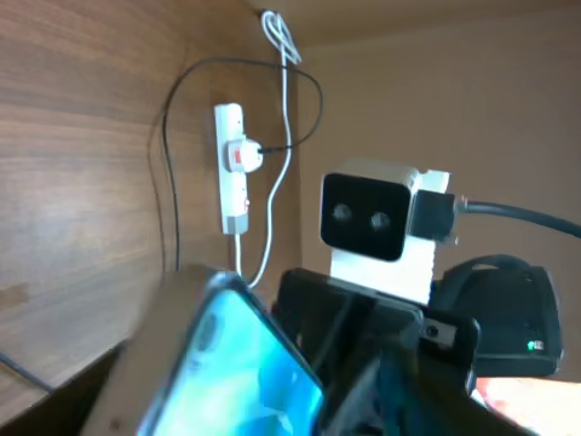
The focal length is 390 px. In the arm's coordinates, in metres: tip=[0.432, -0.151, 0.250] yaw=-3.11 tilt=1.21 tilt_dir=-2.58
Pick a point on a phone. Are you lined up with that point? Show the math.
Phone: at (239, 362)
Spot straight below the gripper: (260, 358)
Error right in the image: about -0.018 m
Error up in the image: about 0.005 m
Image right, in the arm's axes = (cos(yaw), sin(yaw)) = (cos(-3.11), sin(-3.11)) = (-1.000, -0.032)
Image up, in the arm's axes = (-sin(yaw), cos(yaw)) = (0.032, -1.000)
Move = error right * image right + error up * image up = -0.018 * (-1.000, -0.032) + 0.005 * (0.032, -1.000) = (0.018, -0.004) m
Target = tip + move = (0.432, -0.151) + (0.018, -0.004) = (0.450, -0.155) m
Distance to move = sqrt(0.018^2 + (-0.004)^2) = 0.018 m
Lined up (within 0.02 m)? 0.018 < 0.02, so yes
